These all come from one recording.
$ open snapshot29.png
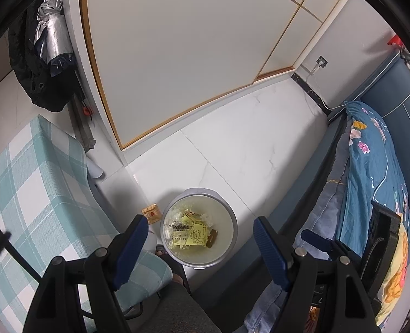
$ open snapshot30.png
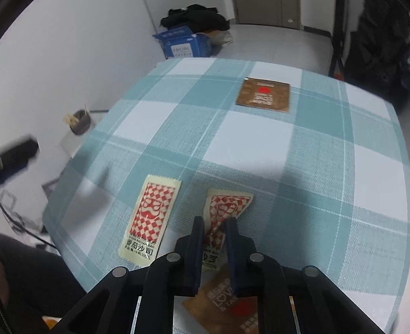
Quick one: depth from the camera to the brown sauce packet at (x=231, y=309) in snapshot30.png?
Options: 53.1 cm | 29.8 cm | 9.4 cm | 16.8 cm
9.4 cm
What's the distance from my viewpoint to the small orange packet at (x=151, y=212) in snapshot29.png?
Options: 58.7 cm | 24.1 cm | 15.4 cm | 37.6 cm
58.7 cm
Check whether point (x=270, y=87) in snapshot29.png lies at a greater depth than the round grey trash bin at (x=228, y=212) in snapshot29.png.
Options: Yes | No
Yes
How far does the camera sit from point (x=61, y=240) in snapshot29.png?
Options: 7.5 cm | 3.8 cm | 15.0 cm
15.0 cm
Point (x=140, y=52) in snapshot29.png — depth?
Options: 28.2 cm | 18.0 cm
28.2 cm
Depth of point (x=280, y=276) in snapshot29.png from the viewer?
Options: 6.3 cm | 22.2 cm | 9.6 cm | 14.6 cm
6.3 cm
